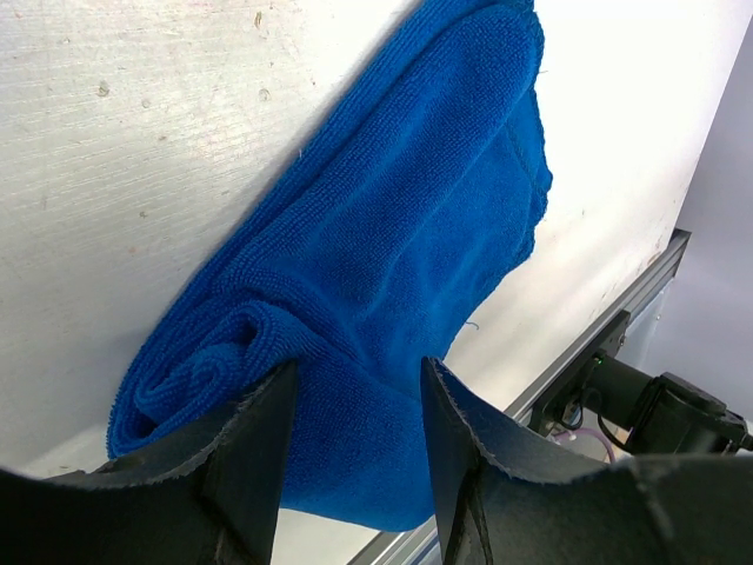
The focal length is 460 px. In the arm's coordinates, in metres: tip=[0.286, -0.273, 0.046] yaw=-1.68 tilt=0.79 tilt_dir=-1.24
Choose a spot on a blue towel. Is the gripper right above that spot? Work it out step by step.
Blue towel: pixel (412, 203)
Where the gripper would land: (345, 351)
Error right in the image ≈ 0.043 m
Error up in the image ≈ 0.038 m
Image right, in the arm's axes = (cos(yaw), sin(yaw)) = (cos(-1.68), sin(-1.68)) = (-0.109, -0.994)
Image up, in the arm's axes = (-sin(yaw), cos(yaw)) = (0.994, -0.109)
Move = error right × image right + error up × image up = 0.043 × (-0.109, -0.994) + 0.038 × (0.994, -0.109) = (0.033, -0.047) m
Goal = tip + move = (0.286, -0.273) + (0.033, -0.047) = (0.319, -0.320) m
Length of the move = √(0.033² + (-0.047)²) = 0.057 m
Lined up (within 0.02 m)? 0.057 ≥ 0.02, so no
